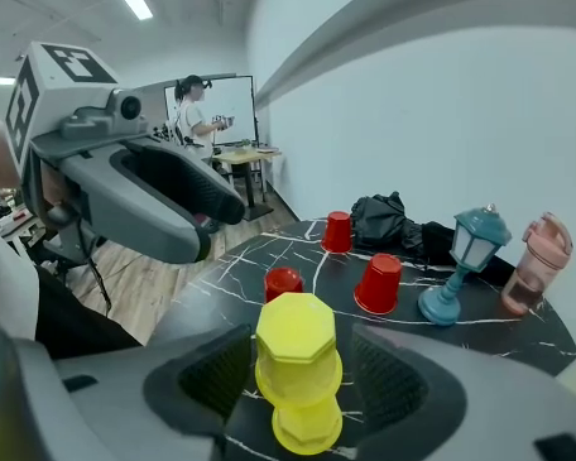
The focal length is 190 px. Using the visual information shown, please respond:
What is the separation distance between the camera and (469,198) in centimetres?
40.8

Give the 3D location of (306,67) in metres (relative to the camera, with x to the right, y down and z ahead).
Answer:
(0.122, -1.234, 1.178)

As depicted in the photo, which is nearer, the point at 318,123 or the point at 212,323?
the point at 212,323

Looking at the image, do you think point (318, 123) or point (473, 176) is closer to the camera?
point (473, 176)

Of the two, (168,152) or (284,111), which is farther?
(284,111)

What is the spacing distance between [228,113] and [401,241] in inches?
108.58

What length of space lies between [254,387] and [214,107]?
9.638ft

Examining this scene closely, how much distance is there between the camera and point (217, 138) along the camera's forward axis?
2.459 meters

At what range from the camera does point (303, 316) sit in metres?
0.098

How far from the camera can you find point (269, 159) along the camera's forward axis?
110.42 inches

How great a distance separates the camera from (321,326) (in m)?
0.095

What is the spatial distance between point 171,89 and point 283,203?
2323 millimetres

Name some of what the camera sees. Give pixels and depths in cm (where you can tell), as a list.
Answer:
- bottle (540, 258)
- lantern (462, 260): 19.0 cm

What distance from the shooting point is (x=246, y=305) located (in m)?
0.305

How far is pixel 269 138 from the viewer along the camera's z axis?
2.711m

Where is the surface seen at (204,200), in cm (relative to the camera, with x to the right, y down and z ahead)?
(-6.9, -2.5, 14.8)

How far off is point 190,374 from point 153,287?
5.568 feet

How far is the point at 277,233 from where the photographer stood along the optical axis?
1.653 ft
